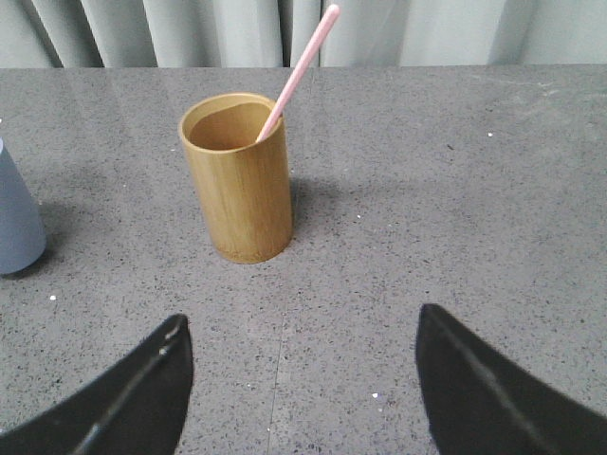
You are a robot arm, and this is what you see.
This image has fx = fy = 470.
### Someone directly behind the camera, looking where it looks, wants to face the blue cup. Should they turn right or left?
left

### If I slice the image with a vertical cut through the gripper, which piece, left or right, would not contain the blue cup?
right

